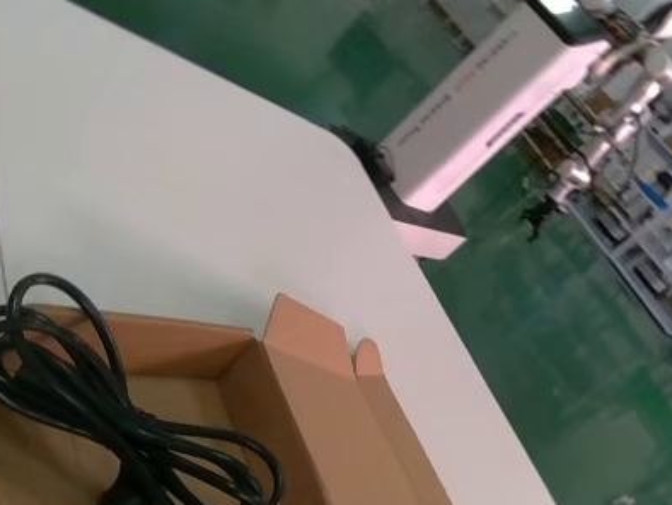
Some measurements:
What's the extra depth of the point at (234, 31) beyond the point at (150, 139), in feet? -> 8.6 feet
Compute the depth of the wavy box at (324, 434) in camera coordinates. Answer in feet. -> 1.7 feet
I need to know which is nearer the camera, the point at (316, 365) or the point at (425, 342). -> the point at (316, 365)
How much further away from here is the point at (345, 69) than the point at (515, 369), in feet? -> 3.2 feet
